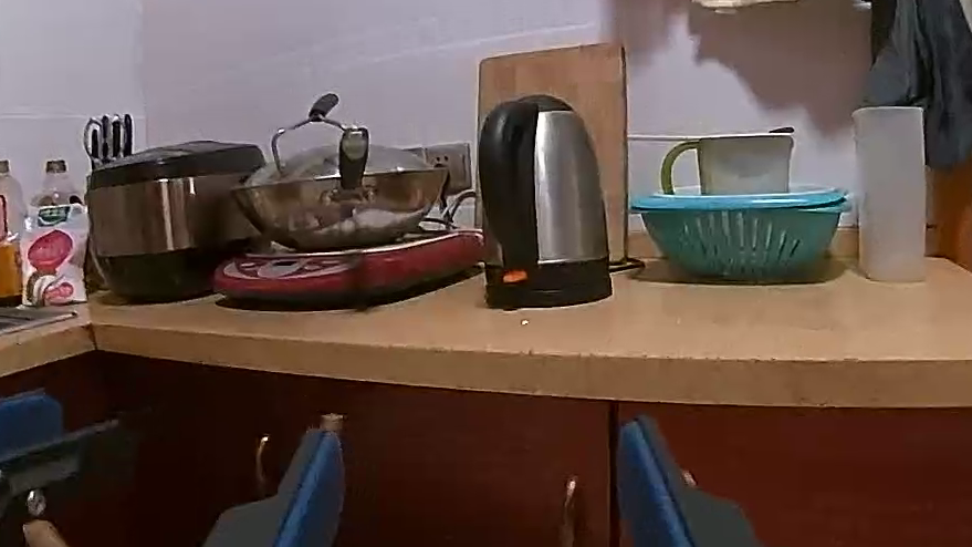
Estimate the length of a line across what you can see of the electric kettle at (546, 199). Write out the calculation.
True span ~ 13.7 cm
Edges: (482, 204), (601, 196)
Span in pixels = sqrt((601 - 482)**2 + (204 - 196)**2) = 119 px
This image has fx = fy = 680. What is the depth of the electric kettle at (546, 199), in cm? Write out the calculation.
Depth = focal length * true span / span in pixels = 680 * 13.7 / 119 = 78.3 cm
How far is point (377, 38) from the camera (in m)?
1.240
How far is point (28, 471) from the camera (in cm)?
13.5
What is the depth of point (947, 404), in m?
0.418
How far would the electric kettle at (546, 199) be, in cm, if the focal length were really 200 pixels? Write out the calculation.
Depth = focal length * true span / span in pixels = 200 * 13.7 / 119 = 23.0 cm
